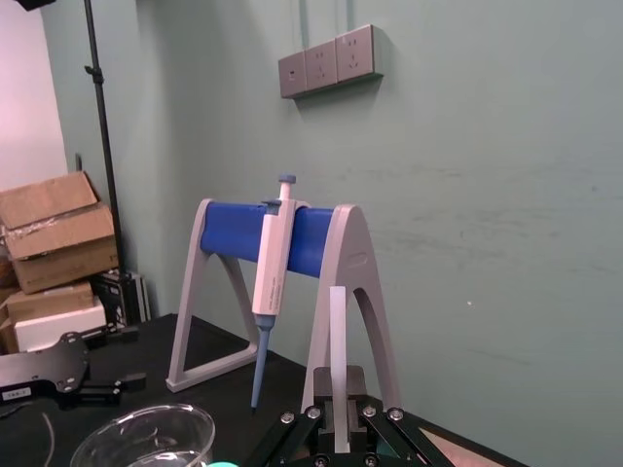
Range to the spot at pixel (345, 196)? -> 84.9 cm
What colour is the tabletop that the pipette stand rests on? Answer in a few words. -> A black tabletop
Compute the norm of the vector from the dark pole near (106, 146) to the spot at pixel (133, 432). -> 98.2 cm
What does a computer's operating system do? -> It manages the computer's hardware and lets other programs run on it.
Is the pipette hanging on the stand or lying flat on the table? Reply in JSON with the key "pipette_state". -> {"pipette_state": "hanging on the stand"}
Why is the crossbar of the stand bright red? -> The crossbar of the stand is actually blue, not red.
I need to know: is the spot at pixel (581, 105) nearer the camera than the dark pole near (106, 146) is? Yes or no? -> yes
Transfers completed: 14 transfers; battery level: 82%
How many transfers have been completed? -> 14 transfers have been completed.
